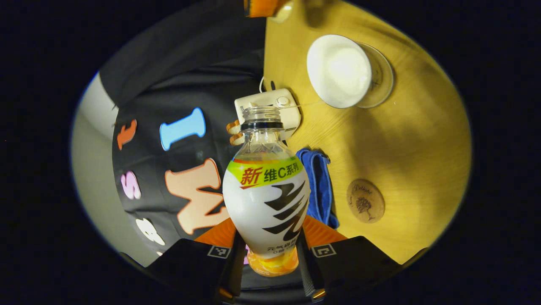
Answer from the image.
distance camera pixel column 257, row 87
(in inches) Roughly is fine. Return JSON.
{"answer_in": 26}

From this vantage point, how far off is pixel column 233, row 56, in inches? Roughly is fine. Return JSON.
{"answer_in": 24}

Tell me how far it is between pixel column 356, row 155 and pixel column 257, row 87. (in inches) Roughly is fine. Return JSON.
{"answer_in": 26}

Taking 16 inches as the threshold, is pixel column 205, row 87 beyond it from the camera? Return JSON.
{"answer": true}

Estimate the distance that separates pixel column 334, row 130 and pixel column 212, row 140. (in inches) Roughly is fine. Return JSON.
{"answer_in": 22}

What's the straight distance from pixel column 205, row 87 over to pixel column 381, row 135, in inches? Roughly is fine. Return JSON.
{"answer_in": 30}

